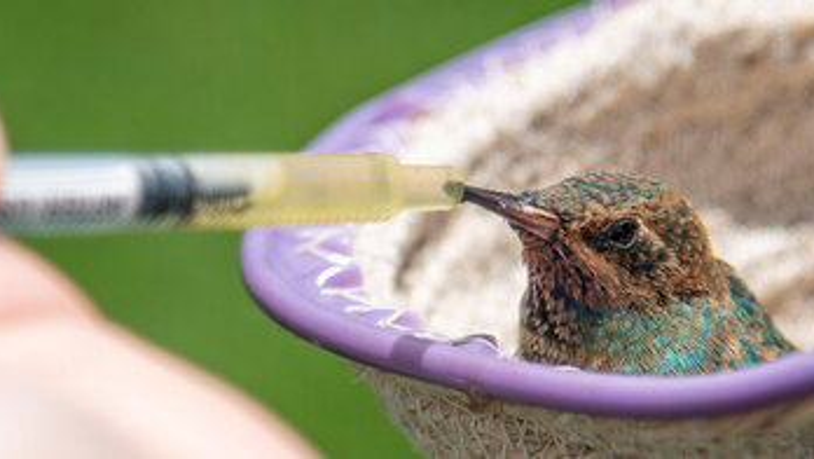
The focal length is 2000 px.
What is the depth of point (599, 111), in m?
0.285
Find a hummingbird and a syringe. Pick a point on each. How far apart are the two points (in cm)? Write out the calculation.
Hummingbird: at (628, 282), depth: about 23.8 cm
Syringe: at (211, 190), depth: about 18.8 cm
Gap in the image plane: about 4.4 cm
Depth gap = 23.8 - 18.8 = 5.0 cm
Total distance = sqrt(gap in the image plane^2 + depth gap^2) = sqrt(4.4^2 + 5.0^2) = 6.7 cm
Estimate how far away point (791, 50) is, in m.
0.294
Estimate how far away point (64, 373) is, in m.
0.163
